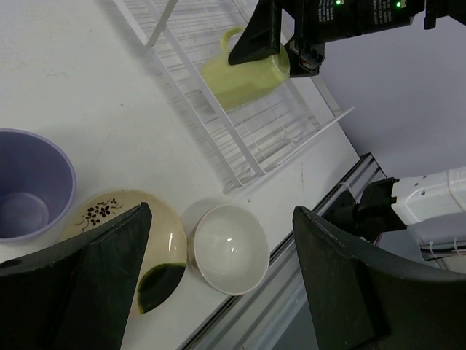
Which direction should a lid resting on the mug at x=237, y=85 be shifted in the image to cover the lavender tumbler instead, left or right?
A. left B. right
A.

In the camera's view, which way would the lavender tumbler need to slide to line up with the mug: left or right?
A. left B. right
B.

